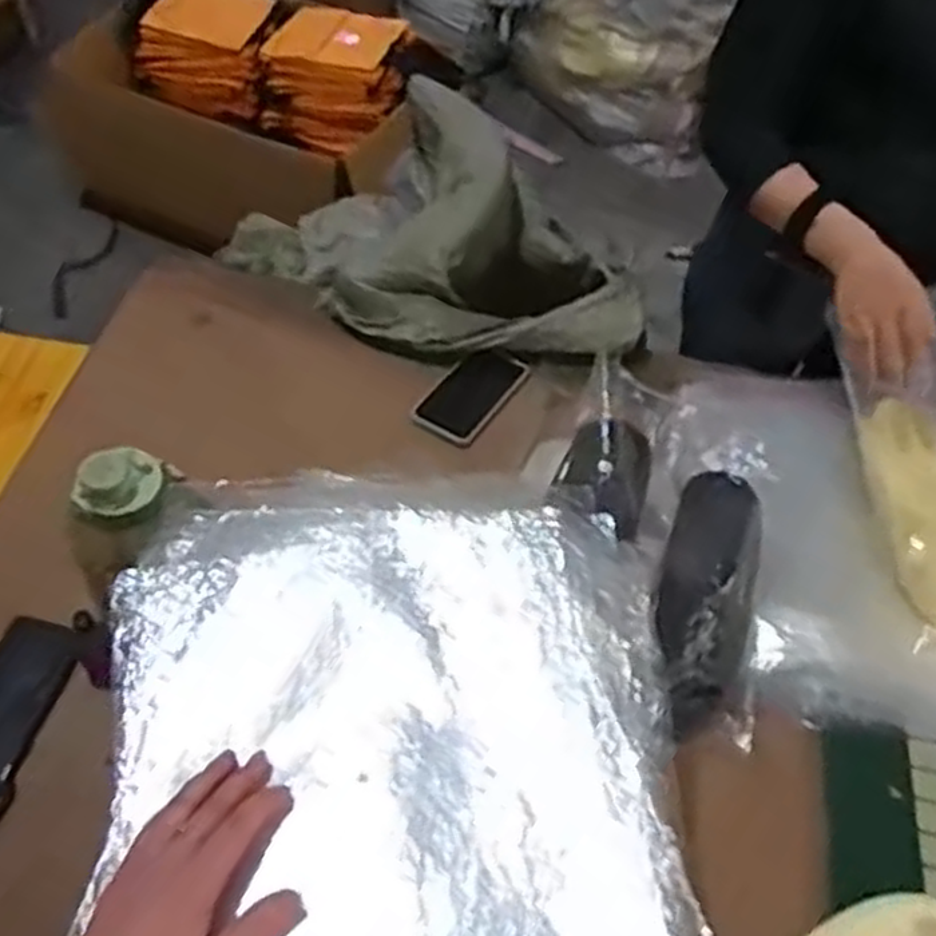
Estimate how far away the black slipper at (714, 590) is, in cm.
97.1
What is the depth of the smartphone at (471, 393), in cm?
123.3
